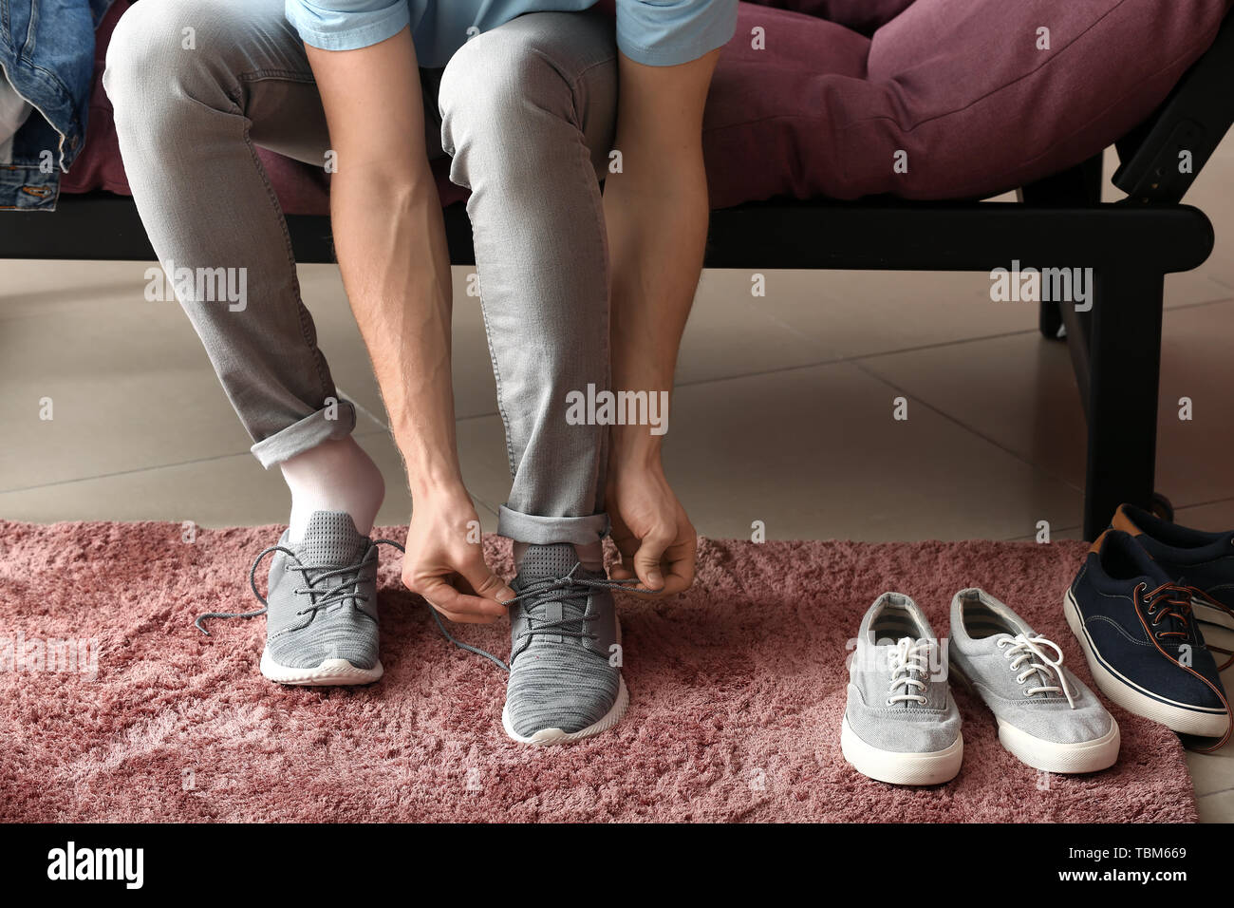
Question: Estimate how far from the lens the rolled jeans cuff at pixel (551, 528) is. Tell me briefly.
Answer: Roughly 1.8m from the viewpoint.

Question: Estimate how far from the lens the white sock at pixel (333, 484) is. Tell me briefly.
Answer: Roughly 1.9m from the viewpoint.

Question: Estimate how far from the lens the white shoelace at pixel (1039, 666) is. Tell me briefly.
Answer: Roughly 1.7m from the viewpoint.

Question: Estimate how far from the lens the grey sneaker at pixel (563, 649) is. Tell me briefly.
Answer: Roughly 1.8m from the viewpoint.

Question: Estimate how far from the lens the surface at (814, 570) is. Tell me briefly.
Answer: Roughly 2.0m from the viewpoint.

Question: Estimate how far from the lens the surface at (78, 757) is. Tell me briefly.
Answer: Roughly 1.7m from the viewpoint.

